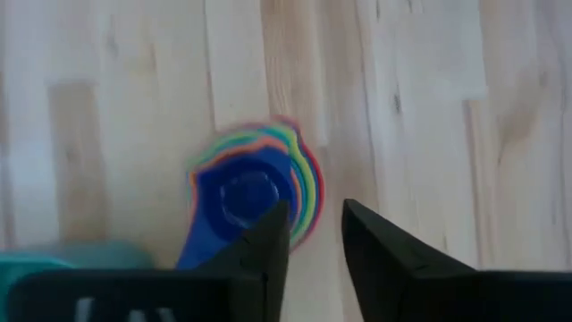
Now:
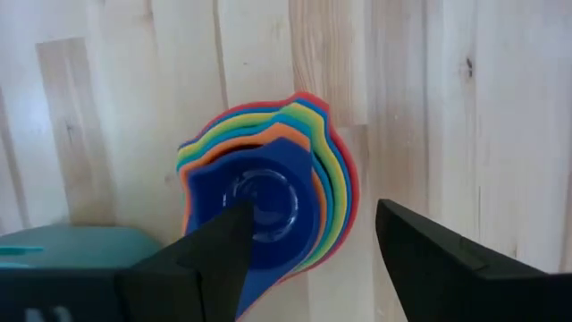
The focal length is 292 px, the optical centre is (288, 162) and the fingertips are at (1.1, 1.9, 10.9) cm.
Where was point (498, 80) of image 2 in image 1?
[417, 112]
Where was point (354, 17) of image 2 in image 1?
[314, 71]
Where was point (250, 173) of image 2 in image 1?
[244, 173]
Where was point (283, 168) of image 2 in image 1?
[269, 167]
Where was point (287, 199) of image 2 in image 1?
[270, 194]
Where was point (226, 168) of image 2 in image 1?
[226, 169]
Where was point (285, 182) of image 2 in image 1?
[267, 180]
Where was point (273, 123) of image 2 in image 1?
[261, 136]
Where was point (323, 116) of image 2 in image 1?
[296, 132]
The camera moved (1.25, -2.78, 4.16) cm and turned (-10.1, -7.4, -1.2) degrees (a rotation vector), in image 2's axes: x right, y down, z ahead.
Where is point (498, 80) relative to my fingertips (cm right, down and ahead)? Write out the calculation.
Match in image 1: (417, 112)
Lens distortion: small, but the parallax is too slight for a reliable depth
Estimated depth ≈ 16.4 cm
Right of the camera ≈ 12.0 cm
Down from the camera ≈ -4.7 cm
From the fingertips = (right, down, depth) − fingertips = (12.0, -4.7, 16.4) − (1.1, 1.9, 10.9) = (10.9, -6.6, 5.5) cm
If I closed now, would that point be between the fingertips? no
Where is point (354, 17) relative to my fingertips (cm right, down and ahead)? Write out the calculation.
Match in image 1: (314, 71)
Lens distortion: small, but the parallax is too slight for a reliable depth
Estimated depth ≈ 16.9 cm
Right of the camera = (x − centre x) × depth ÷ focal length = (354 − 288) × 16.9 ÷ 292 = 3.8 cm
Down from the camera = (y − centre y) × depth ÷ focal length = (17 − 162) × 16.9 ÷ 292 = -8.4 cm
From the fingertips = (right, down, depth) − fingertips = (3.8, -8.4, 16.9) − (1.1, 1.9, 10.9) = (2.7, -10.3, 6.0) cm
If I closed now, would that point be between the fingertips? no
